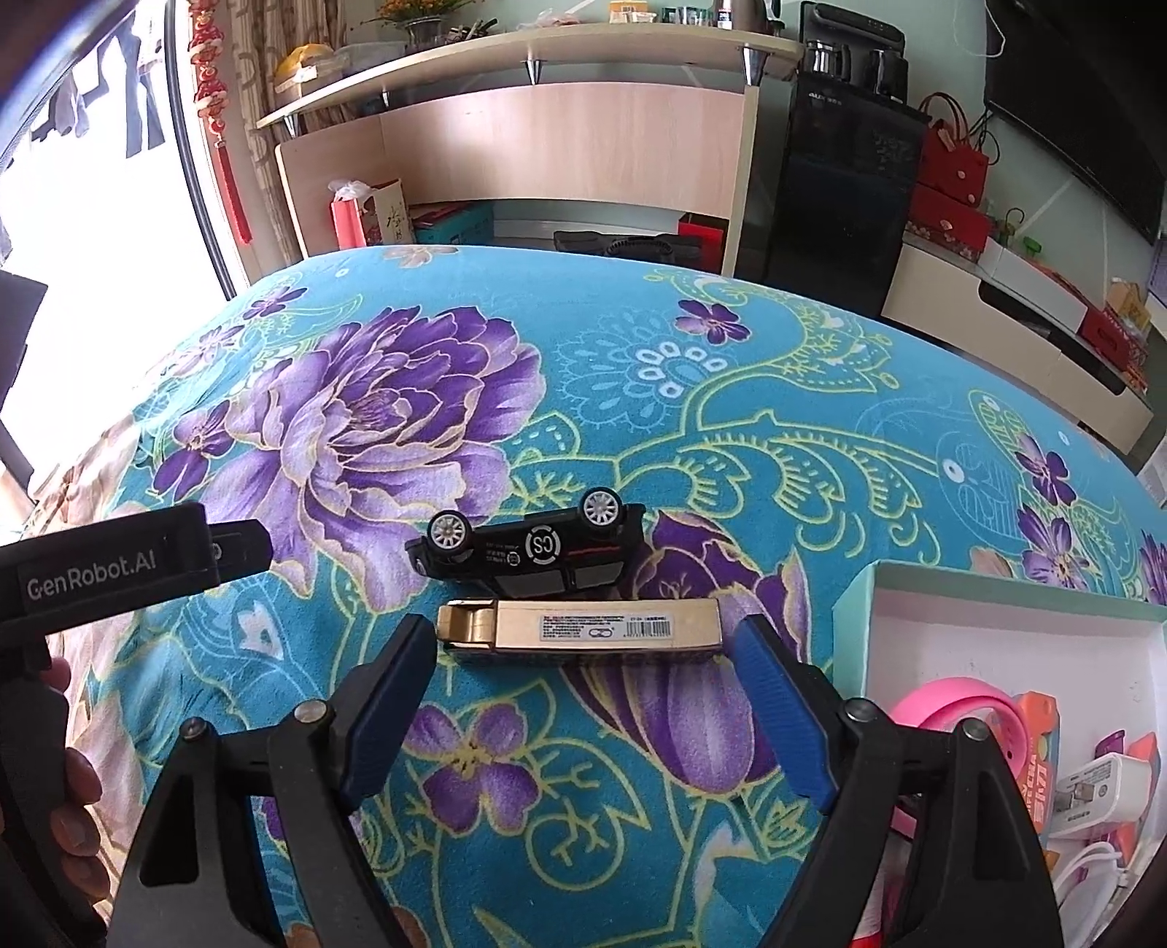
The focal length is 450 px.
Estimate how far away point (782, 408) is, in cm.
19.2
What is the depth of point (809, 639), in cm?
13.2
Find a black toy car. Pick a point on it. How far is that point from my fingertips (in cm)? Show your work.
Where the fingertips would meet: pixel (585, 624), depth ~ 12.9 cm
Black toy car: pixel (581, 548), depth ~ 12.6 cm
Forward = object depth - fingertip depth = 12.6 - 12.9 = -0.3 cm
Right of the fingertips ~ -0.1 cm
Down from the fingertips ~ -2.3 cm
Straight-line distance = sqrt(forward**2 + right**2 + down**2) = sqrt((-0.3)**2 + (-0.1)**2 + (-2.3)**2) = 2.3 cm
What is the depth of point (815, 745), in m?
0.065
